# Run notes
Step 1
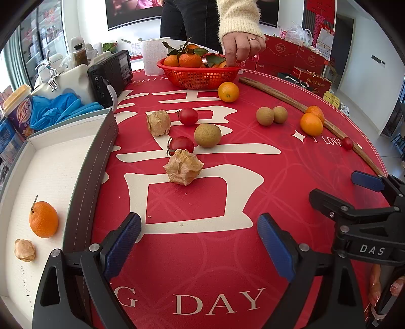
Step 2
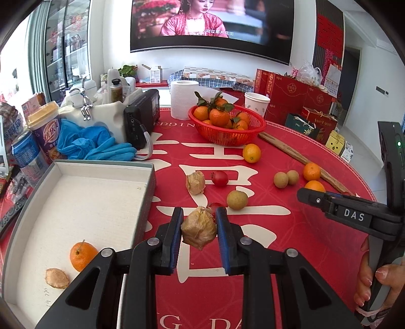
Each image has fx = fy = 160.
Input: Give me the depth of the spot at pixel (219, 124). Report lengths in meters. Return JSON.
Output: {"result_m": 0.286}
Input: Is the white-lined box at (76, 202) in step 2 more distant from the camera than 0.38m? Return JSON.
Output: {"result": false}
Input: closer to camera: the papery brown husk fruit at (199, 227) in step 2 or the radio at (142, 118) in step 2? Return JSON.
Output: {"result": "papery brown husk fruit"}
